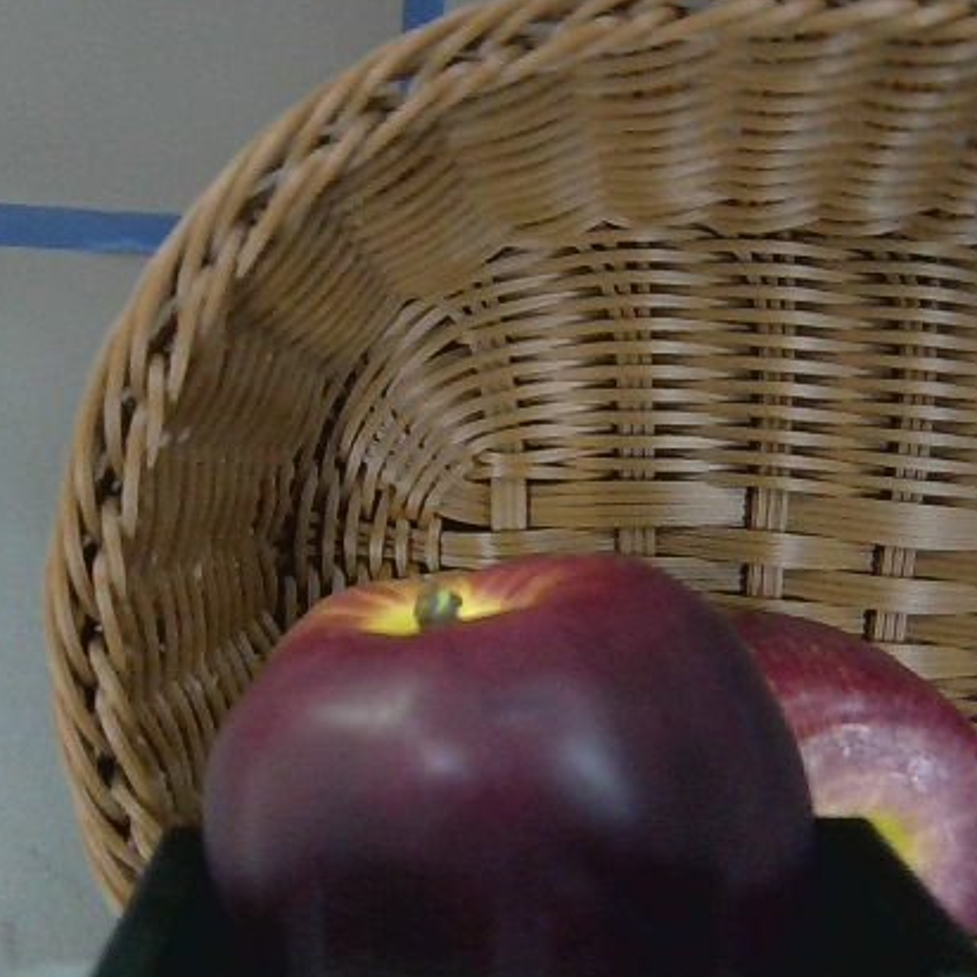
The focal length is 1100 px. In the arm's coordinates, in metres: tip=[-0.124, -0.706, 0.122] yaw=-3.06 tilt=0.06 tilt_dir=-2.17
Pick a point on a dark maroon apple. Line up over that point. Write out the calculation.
Dark maroon apple: pixel (508, 821)
Going straight down, the gripper lands at: (512, 867)
Offset right in the picture ≈ -0.004 m
Offset up in the picture ≈ 0.018 m
Picture right, in the arm's axes = (cos(yaw), sin(yaw)) = (cos(-3.06), sin(-3.06)) = (-0.997, -0.082)
Picture up, in the arm's axes = (-sin(yaw), cos(yaw)) = (0.082, -0.997)
Move = offset right × picture right + offset up × picture up = -0.004 × (-0.997, -0.082) + 0.018 × (0.082, -0.997) = (0.005, -0.018) m
Target = tip + move = (-0.124, -0.706) + (0.005, -0.018) = (-0.119, -0.724) m
Length of the move = √(0.005² + (-0.018)²) = 0.019 m
Lined up already (within 0.02 m)? 0.019 < 0.02, so yes
